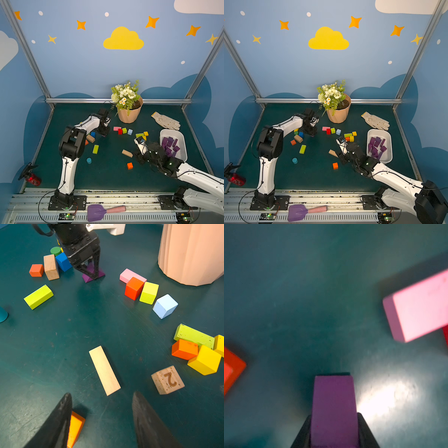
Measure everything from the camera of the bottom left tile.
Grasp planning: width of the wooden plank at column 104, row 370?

Approximately 2.5 centimetres

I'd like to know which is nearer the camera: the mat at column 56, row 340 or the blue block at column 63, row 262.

The mat

